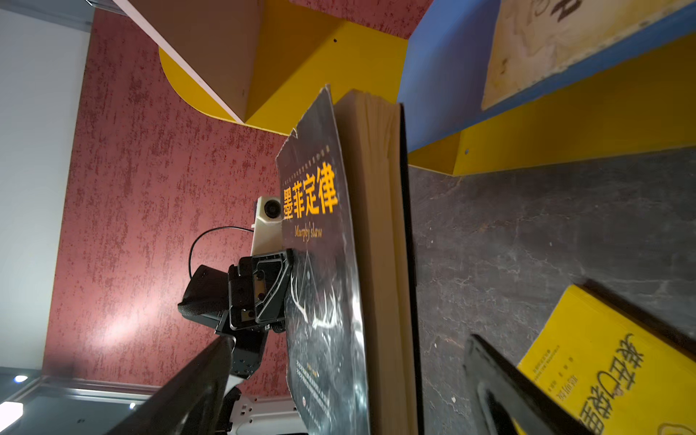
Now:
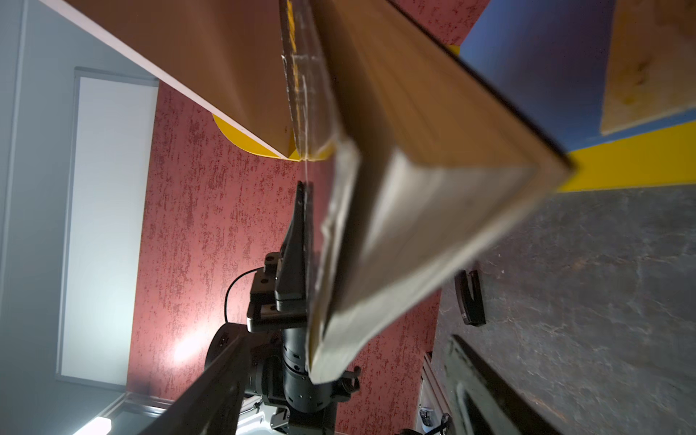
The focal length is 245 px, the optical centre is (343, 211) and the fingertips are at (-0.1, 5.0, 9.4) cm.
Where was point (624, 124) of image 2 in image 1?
[493, 101]
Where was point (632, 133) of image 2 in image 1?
[499, 111]
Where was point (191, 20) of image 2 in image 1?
out of view
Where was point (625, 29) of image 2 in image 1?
[499, 36]
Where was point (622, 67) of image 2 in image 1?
[495, 62]
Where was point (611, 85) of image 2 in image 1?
[489, 74]
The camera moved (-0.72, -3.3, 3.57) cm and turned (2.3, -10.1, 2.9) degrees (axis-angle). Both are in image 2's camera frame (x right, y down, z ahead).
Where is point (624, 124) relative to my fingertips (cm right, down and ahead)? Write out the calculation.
Match in image 1: (493, 101)
Lens distortion: small
With the camera's turn undone = (493, 101) rotated by (-2.3, 10.1, -2.9) degrees = (550, 89)
Parallax in x = 550 - 624 = -74 px
Pixels from centre = 550 - 343 = 207 px
Depth = (focal length * move right - pixels from centre * move ahead) / parallax = (245 * (-0.72) - 207 * 3.57) / (-74) = (-176.4 - 738.99) / (-74) = -915.39 / (-74) = 12.4 cm
Right of the camera: about 14.3 cm
Down from the camera: about -4.2 cm
Offset = (right, down, depth) - fingertips = (14.3, -4.2, 12.4) - (-0.1, 5.0, 9.4) = (14.4, -9.2, 3.0) cm
If I closed now, would that point be between the fingertips? no
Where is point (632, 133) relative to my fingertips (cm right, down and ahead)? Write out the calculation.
Match in image 1: (499, 111)
Lens distortion: small
With the camera's turn undone = (499, 111) rotated by (-2.3, 10.1, -2.9) degrees = (558, 99)
Parallax in x = 558 - 632 = -74 px
Pixels from centre = 558 - 343 = 215 px
Depth = (focal length * move right - pixels from centre * move ahead) / parallax = (245 * (-0.72) - 215 * 3.57) / (-74) = (-176.4 - 767.55) / (-74) = -943.95 / (-74) = 12.8 cm
Right of the camera: about 15.2 cm
Down from the camera: about -3.8 cm
Offset = (right, down, depth) - fingertips = (15.2, -3.8, 12.8) - (-0.1, 5.0, 9.4) = (15.3, -8.8, 3.4) cm
If I closed now, would that point be between the fingertips? no
